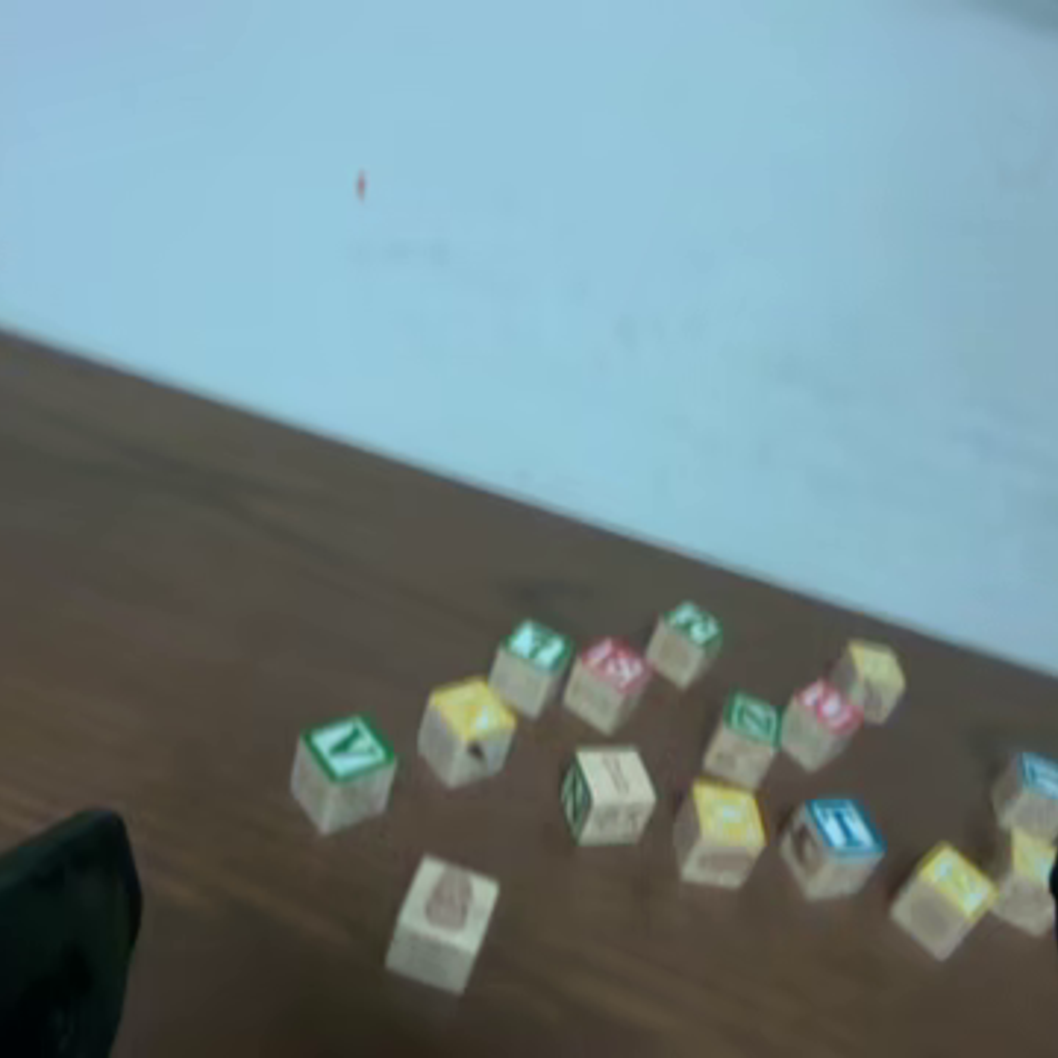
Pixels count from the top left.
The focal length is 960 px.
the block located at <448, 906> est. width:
31 mm
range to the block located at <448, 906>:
342 mm
